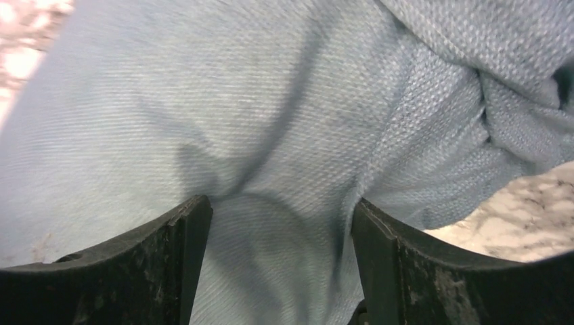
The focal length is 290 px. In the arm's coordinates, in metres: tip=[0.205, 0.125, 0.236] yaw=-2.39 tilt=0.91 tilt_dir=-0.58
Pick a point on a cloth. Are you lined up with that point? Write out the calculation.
Cloth: at (283, 106)
Where the gripper would land if lowered vertically: (278, 201)
Error right in the image ≈ 0.008 m
Error up in the image ≈ 0.046 m
Image right, in the arm's axes = (cos(yaw), sin(yaw)) = (cos(-2.39), sin(-2.39)) = (-0.731, -0.683)
Image up, in the arm's axes = (-sin(yaw), cos(yaw)) = (0.683, -0.731)
Move = error right * image right + error up * image up = 0.008 * (-0.731, -0.683) + 0.046 * (0.683, -0.731) = (0.026, -0.039) m
Target = tip + move = (0.205, 0.125) + (0.026, -0.039) = (0.231, 0.086) m
Distance to move = sqrt(0.026^2 + (-0.039)^2) = 0.047 m
Lined up (within 0.02 m)? 0.047 >= 0.02, so no
